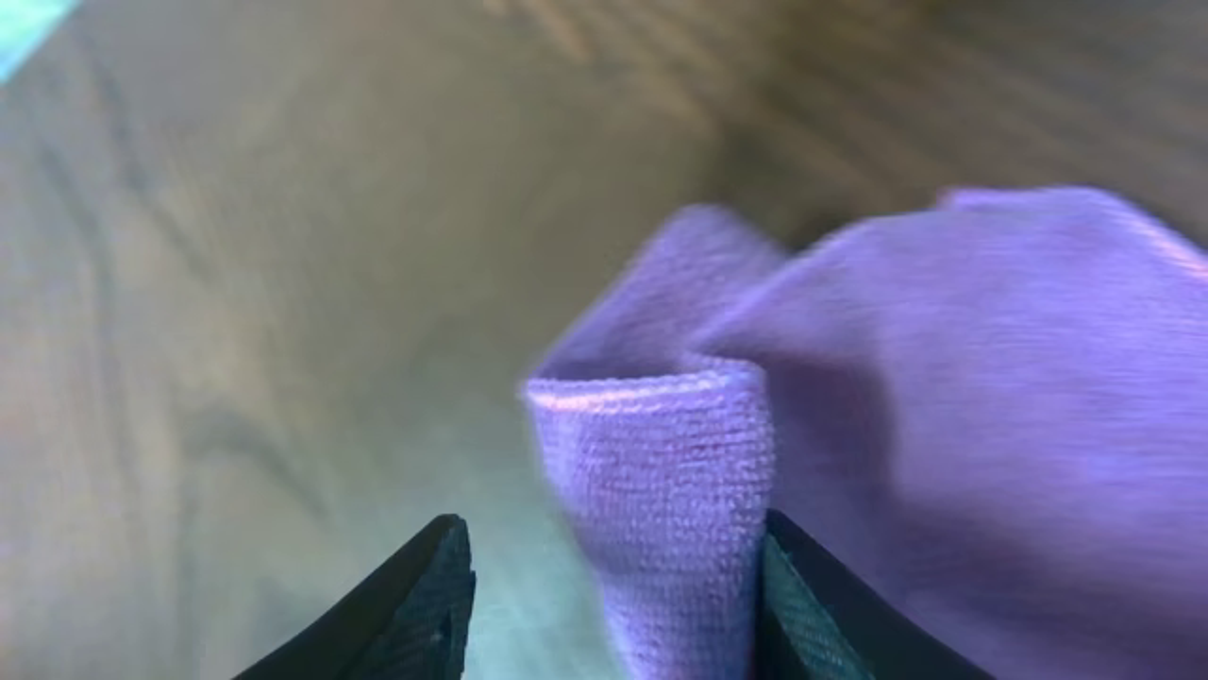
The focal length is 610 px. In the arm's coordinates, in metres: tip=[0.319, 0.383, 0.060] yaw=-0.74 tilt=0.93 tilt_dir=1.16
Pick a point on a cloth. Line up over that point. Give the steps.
Cloth: at (925, 386)
Going straight down, the gripper lands at: (707, 586)
Offset right in the image ~ 0.056 m
Offset up in the image ~ 0.042 m
Image right, in the arm's axes = (cos(yaw), sin(yaw)) = (cos(-0.74), sin(-0.74)) = (0.738, -0.674)
Image up, in the arm's axes = (-sin(yaw), cos(yaw)) = (0.674, 0.738)
Move = offset right * image right + offset up * image up = 0.056 * (0.738, -0.674) + 0.042 * (0.674, 0.738) = (0.070, -0.007) m
New position = tip + move = (0.319, 0.383) + (0.070, -0.007) = (0.389, 0.376) m
Length of the move = sqrt(0.070**2 + (-0.007)**2) = 0.070 m
Already lined up (within 0.02 m)? 0.070 >= 0.02, so no
